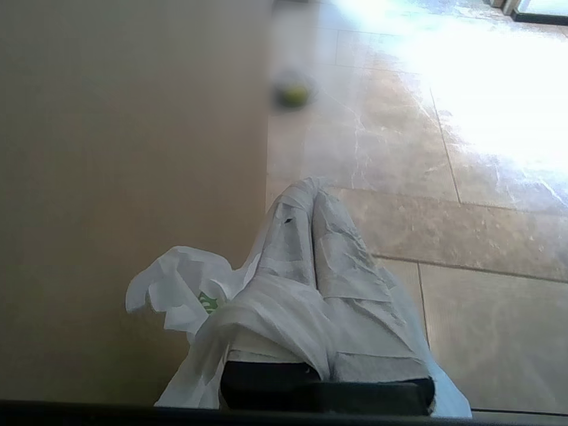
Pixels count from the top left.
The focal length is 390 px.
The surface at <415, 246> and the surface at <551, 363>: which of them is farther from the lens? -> surface at <415, 246>
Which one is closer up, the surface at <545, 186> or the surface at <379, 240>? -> surface at <379, 240>
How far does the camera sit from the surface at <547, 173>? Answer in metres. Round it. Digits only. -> 1.29
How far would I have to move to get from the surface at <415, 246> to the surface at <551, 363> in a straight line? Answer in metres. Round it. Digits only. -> 0.38
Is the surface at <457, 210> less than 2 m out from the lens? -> Yes.
